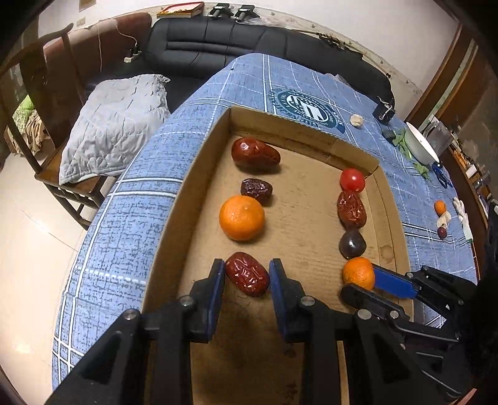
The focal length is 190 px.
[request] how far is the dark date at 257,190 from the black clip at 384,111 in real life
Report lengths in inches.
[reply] 19.5
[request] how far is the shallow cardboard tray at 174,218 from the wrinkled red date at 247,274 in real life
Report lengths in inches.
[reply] 2.2
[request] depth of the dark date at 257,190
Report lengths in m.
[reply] 0.150
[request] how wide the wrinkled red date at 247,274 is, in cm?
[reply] 2.1
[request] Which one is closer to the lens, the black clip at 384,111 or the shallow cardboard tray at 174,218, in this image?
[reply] shallow cardboard tray
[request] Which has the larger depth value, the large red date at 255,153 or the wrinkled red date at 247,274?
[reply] large red date
